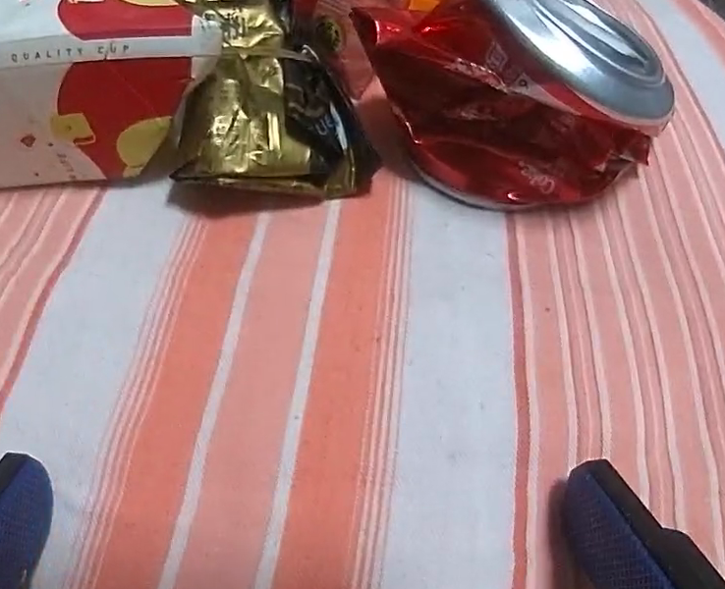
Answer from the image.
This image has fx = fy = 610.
Prompt: Range to the desk at x=508, y=379 in centimeters? Just the number.
Response: 12.8

Prompt: Checking: how far is the paper cup at x=62, y=84 from the desk at x=508, y=379 in centimeters? Just the number.
Response: 12.6

Prompt: What's the distance from my viewpoint to the paper cup at x=62, y=84 in centimeters? Just the number.
Response: 13.0

Prompt: Need depth of the spot at pixel x=430, y=434 from the camera. Use centimeters. Just the number.
Response: 11.9

Prompt: how far is the spot at pixel x=523, y=165 from the spot at pixel x=74, y=134 in real life
Use centimeters. Just the number.
Response: 11.7

Prompt: Could you estimate how far the spot at pixel x=523, y=165 is from the camera in centimeters? Just the number.
Response: 15.2

Prompt: Measure how far the spot at pixel x=645, y=83 and the spot at pixel x=145, y=396 are from each other. Use centimeters. Just the number.
Response: 14.4

Prompt: i need the depth for the spot at pixel x=645, y=83
Use centimeters. Just the number.
Response: 14.0

